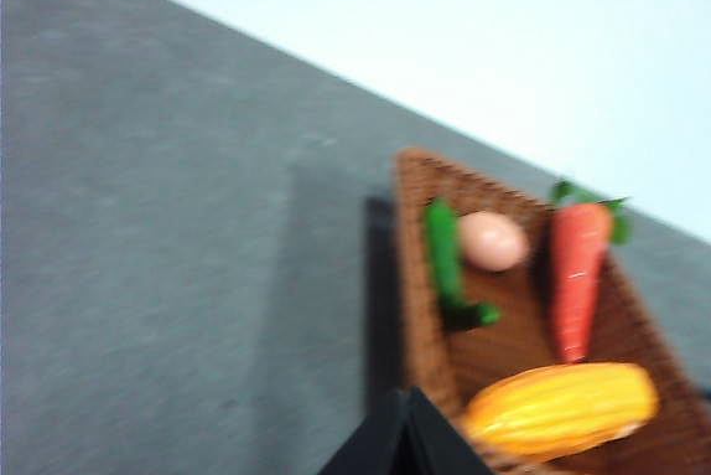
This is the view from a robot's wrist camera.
is the basket at (695, 466) left of the jaws
Reply YES or NO.
Answer:
NO
If the end effector travels 9 centimeters straight along where it's pointed, does it stop short of the basket at (695, 466)? Reply YES or NO.
Answer:
YES
In the end effector frame, what up/down move lines me up with the basket at (695, 466) (cm)?
Answer:
Just 14 centimeters down.
